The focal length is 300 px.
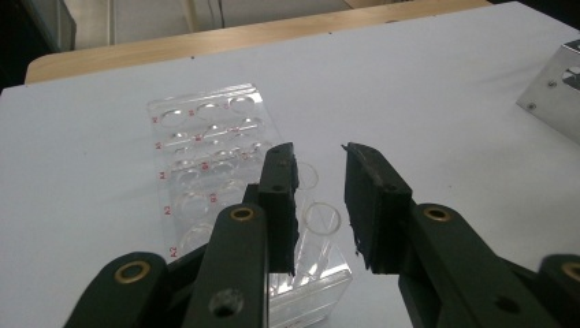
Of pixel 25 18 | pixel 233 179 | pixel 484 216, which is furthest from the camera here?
pixel 25 18

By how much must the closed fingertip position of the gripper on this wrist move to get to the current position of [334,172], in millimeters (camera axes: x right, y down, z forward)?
(30, 6, 155)

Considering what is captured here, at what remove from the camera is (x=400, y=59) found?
398 millimetres

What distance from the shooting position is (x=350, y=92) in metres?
0.346

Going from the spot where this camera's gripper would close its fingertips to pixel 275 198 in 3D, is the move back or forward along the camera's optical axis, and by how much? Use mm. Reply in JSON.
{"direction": "back", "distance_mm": 32}

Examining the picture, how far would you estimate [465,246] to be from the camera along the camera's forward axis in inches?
2.39

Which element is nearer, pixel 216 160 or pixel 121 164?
pixel 216 160

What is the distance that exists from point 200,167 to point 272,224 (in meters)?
0.108

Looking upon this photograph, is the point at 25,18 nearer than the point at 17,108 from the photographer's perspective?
No

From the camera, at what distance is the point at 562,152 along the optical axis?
11.74 inches

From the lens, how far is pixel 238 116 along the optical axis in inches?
8.10

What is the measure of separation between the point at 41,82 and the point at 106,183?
18.2 centimetres

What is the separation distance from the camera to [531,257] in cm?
22.4

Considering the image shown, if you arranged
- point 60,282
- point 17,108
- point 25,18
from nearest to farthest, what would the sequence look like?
1. point 60,282
2. point 17,108
3. point 25,18

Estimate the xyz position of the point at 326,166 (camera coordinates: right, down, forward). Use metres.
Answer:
(0.033, 0.002, 0.272)

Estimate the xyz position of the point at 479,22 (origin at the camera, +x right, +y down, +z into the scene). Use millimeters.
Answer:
(312, -233, 484)

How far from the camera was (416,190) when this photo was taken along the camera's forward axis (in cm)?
25.8

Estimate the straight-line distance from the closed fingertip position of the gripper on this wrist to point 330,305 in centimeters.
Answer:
9.7

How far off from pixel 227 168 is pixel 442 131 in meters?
0.240

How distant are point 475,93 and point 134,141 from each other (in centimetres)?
38.4

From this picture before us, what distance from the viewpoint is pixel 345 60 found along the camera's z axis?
1.271 ft

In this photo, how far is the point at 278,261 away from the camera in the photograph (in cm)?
8.3

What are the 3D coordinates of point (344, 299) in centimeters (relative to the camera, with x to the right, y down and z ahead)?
(3.6, 9.1, 19.7)

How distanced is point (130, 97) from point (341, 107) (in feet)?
0.751

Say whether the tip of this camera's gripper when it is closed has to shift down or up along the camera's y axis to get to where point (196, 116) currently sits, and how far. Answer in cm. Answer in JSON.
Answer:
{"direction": "up", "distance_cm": 3.4}

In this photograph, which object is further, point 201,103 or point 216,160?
point 201,103

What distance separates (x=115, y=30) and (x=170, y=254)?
200.7 centimetres
